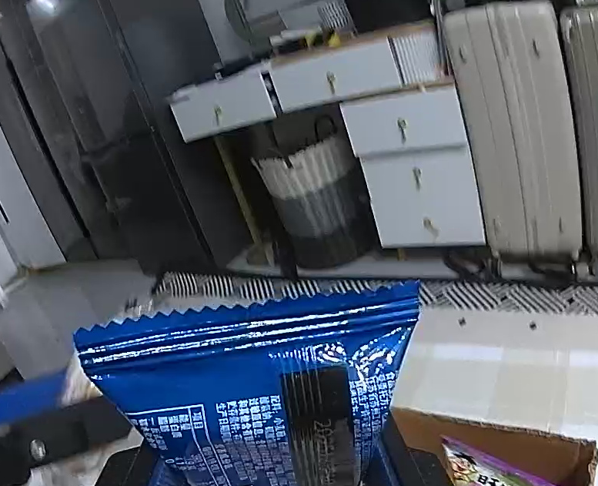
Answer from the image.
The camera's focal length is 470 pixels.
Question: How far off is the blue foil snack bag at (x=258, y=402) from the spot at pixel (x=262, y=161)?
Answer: 1.95 meters.

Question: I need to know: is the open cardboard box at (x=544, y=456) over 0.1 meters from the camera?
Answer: Yes.

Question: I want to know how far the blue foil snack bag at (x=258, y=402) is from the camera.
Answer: 0.08 meters.

